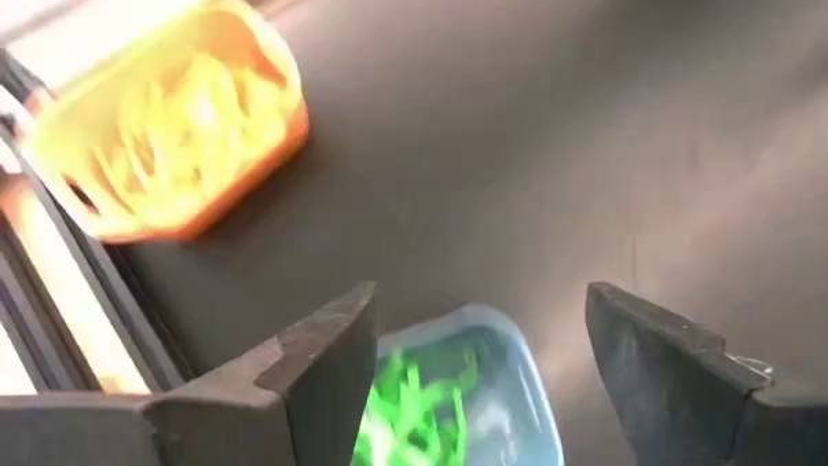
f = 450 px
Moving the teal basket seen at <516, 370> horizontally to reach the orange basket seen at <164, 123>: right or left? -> left
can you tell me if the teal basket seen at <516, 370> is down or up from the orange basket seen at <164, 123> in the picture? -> down
